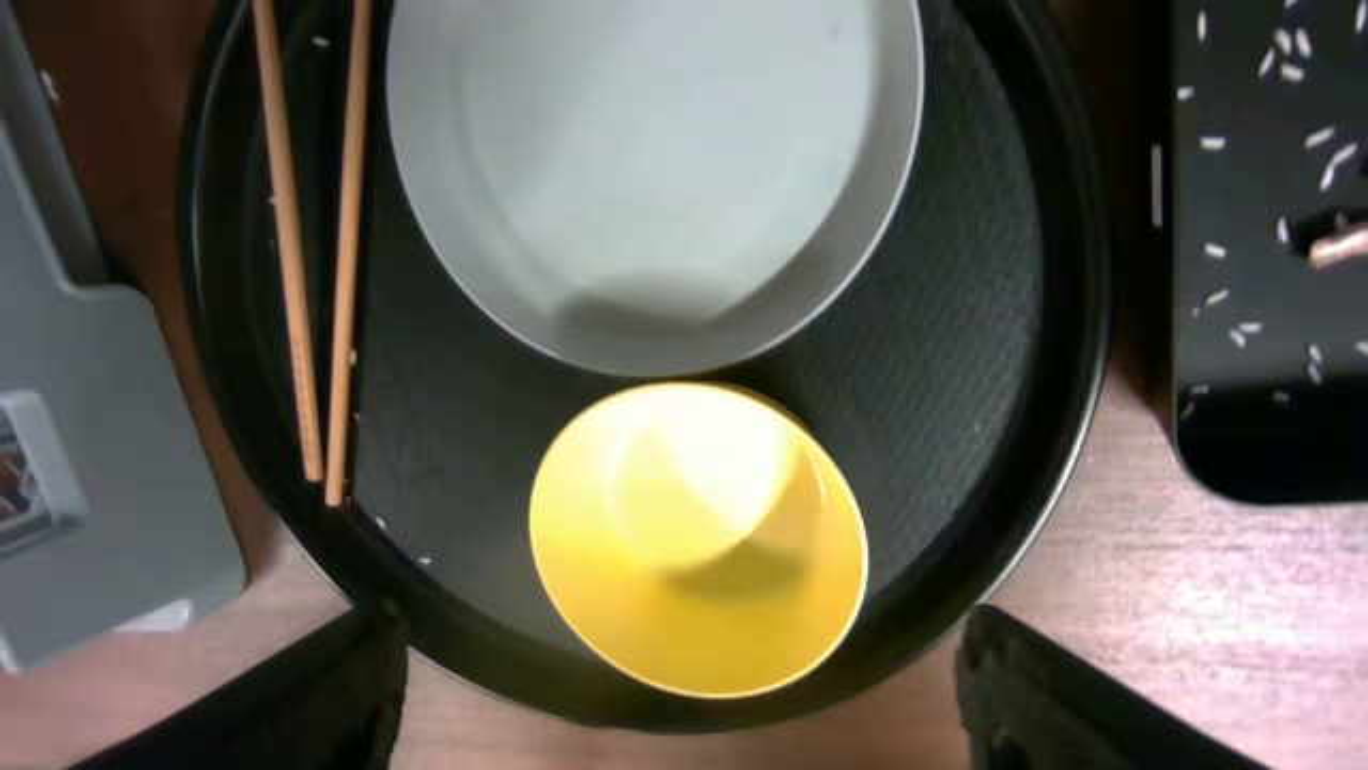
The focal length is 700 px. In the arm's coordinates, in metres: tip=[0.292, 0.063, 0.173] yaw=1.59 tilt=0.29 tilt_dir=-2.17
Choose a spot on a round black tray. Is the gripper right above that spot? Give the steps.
Round black tray: pixel (937, 377)
Spot straight below the gripper: (793, 358)
Gap right in the image ≈ 0.052 m
Gap up in the image ≈ -0.003 m
Image right, in the arm's axes = (cos(yaw), sin(yaw)) = (cos(1.59), sin(1.59)) = (-0.019, 1.000)
Image up, in the arm's axes = (-sin(yaw), cos(yaw)) = (-1.000, -0.019)
Move = gap right × image right + gap up × image up = 0.052 × (-0.019, 1.000) + (-0.003) × (-1.000, -0.019) = (0.002, 0.052) m
New position = tip + move = (0.292, 0.063) + (0.002, 0.052) = (0.294, 0.115) m
Distance to move = √(0.002² + 0.052²) = 0.052 m
Lined up (within 0.02 m)? 0.052 ≥ 0.02, so no
